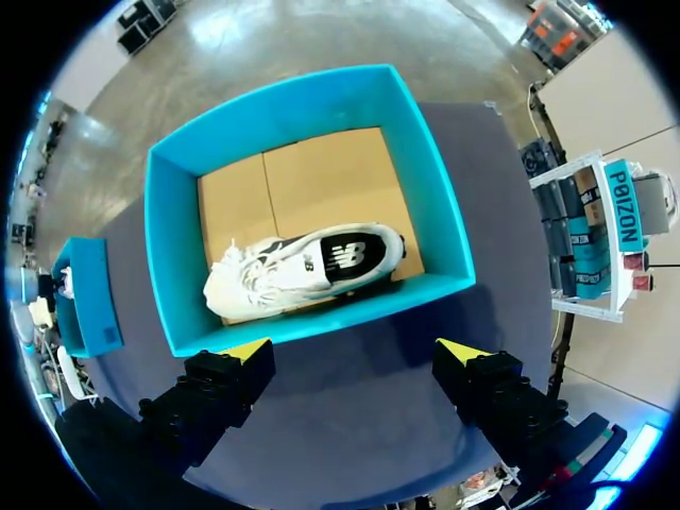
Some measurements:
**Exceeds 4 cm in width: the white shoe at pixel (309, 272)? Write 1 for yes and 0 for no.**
1

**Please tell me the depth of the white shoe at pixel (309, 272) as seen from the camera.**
~233 mm

